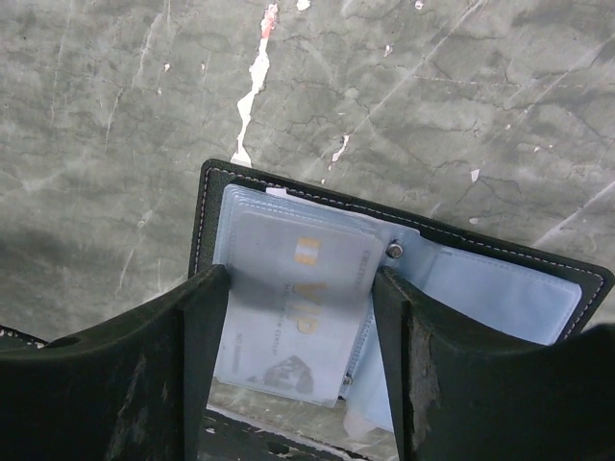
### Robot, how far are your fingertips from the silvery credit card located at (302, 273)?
Around 0.003 metres.

